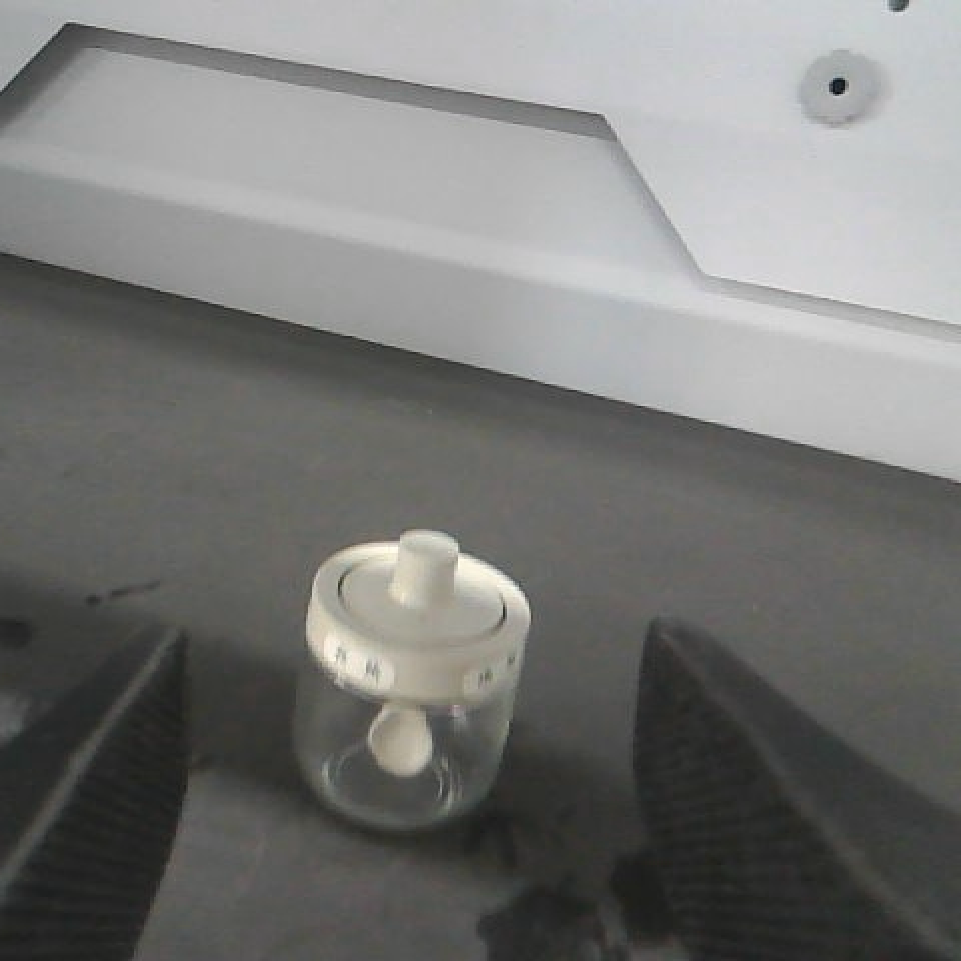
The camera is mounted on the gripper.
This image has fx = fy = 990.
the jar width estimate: 77mm
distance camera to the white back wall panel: 882mm
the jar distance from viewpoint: 330mm
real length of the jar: 112mm
